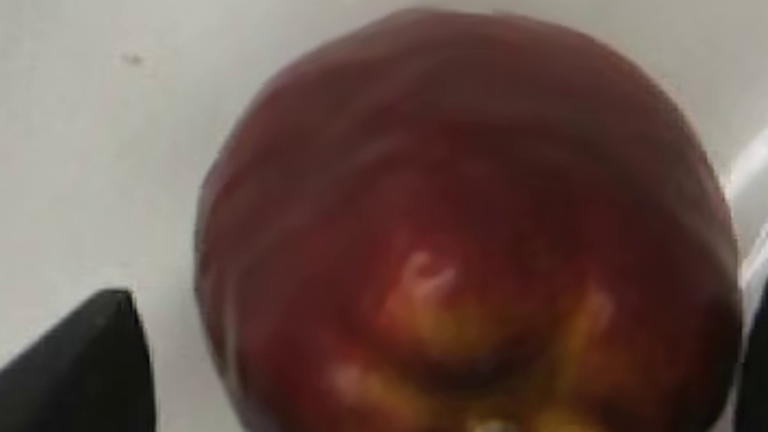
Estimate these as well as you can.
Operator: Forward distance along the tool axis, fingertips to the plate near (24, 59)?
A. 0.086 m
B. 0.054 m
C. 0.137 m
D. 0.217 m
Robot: B
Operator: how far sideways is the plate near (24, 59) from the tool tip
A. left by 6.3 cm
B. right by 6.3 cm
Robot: A
